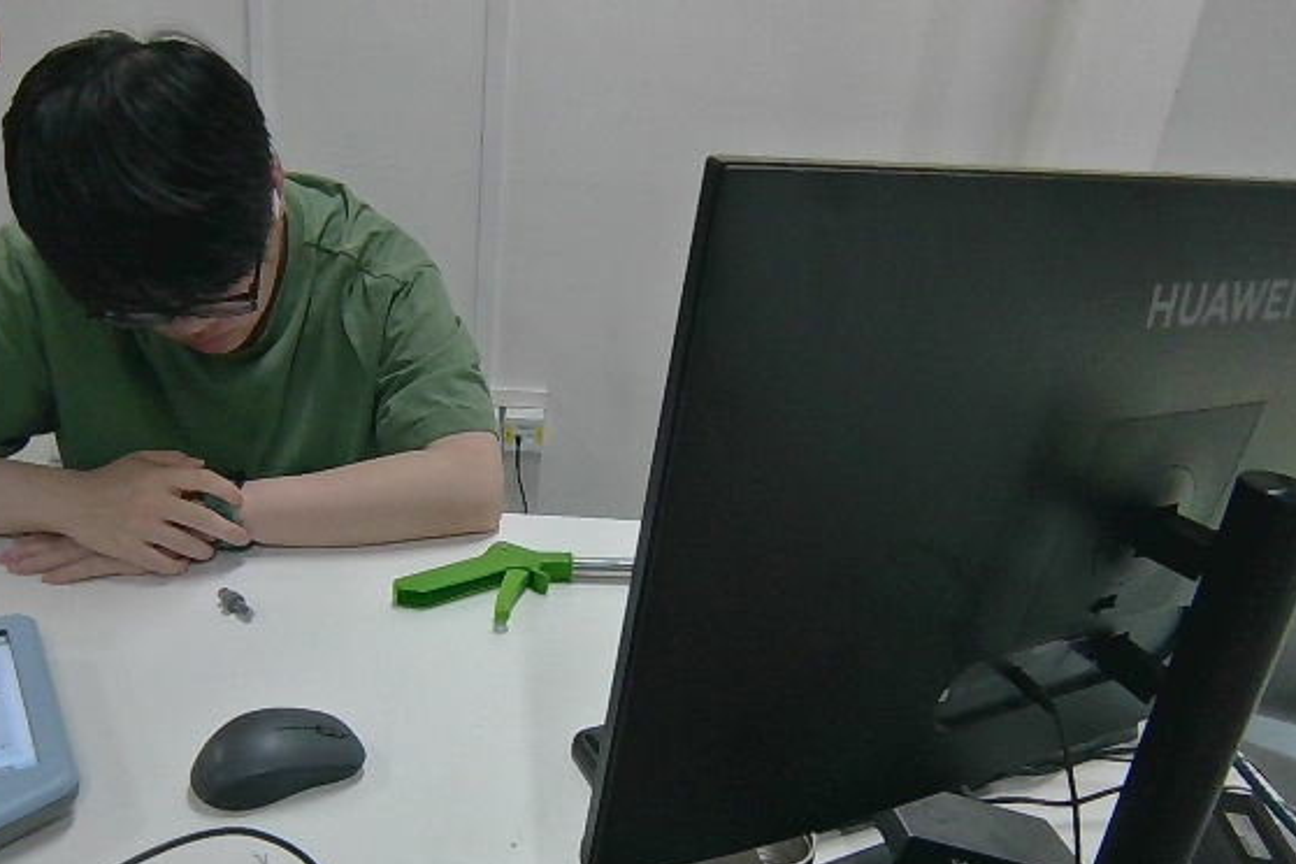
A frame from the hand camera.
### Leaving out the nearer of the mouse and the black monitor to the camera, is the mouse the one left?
yes

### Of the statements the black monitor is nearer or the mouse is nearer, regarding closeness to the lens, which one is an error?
the mouse is nearer

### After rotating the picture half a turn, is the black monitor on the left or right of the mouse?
left

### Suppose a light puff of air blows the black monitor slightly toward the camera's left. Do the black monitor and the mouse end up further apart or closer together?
closer together

